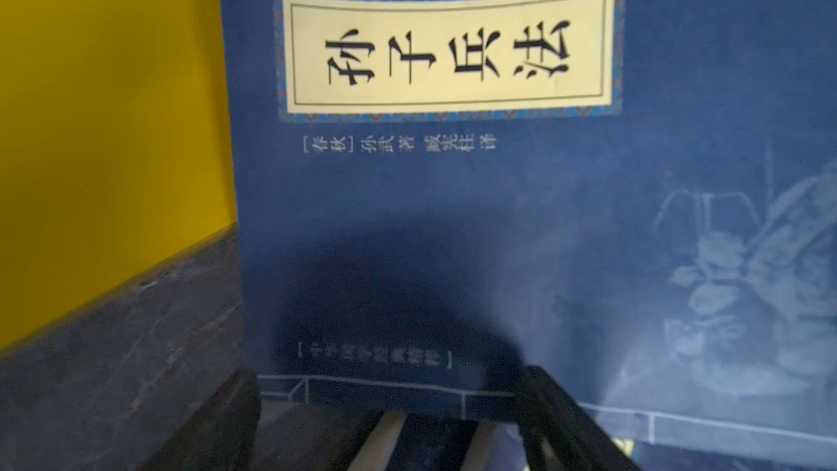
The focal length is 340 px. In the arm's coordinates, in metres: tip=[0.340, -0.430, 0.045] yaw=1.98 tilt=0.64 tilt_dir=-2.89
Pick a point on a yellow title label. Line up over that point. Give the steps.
Yellow title label: at (519, 52)
Spot straight below the gripper: (375, 383)
Gap right in the picture ~ 0.038 m
Gap up in the picture ~ 0.088 m
Picture right, in the arm's axes = (cos(yaw), sin(yaw)) = (cos(1.98), sin(1.98)) = (-0.398, 0.917)
Picture up, in the arm's axes = (-sin(yaw), cos(yaw)) = (-0.917, -0.398)
Move = gap right * picture right + gap up * picture up = 0.038 * (-0.398, 0.917) + 0.088 * (-0.917, -0.398) = (-0.096, 0.000) m
Goal = tip + move = (0.340, -0.430) + (-0.096, 0.000) = (0.244, -0.430) m
Length of the move = sqrt((-0.096)**2 + 0.000**2) = 0.096 m
Lined up before moving (within 0.02 m)? 0.096 >= 0.02, so no
